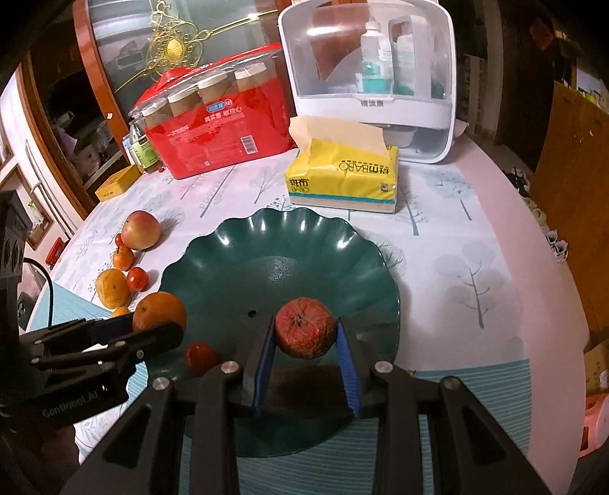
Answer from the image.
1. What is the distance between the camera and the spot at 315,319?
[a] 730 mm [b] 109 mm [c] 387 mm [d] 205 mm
b
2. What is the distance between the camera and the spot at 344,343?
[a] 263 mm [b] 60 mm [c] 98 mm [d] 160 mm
c
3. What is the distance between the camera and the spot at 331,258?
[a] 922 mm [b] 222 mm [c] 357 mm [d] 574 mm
b
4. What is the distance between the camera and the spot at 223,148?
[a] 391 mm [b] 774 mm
a
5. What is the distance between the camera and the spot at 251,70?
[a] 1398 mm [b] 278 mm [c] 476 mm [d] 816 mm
b
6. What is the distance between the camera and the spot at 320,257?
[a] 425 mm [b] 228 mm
b
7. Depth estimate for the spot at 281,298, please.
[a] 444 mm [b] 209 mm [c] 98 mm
b
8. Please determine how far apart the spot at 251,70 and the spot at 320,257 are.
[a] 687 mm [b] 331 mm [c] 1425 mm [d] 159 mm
b
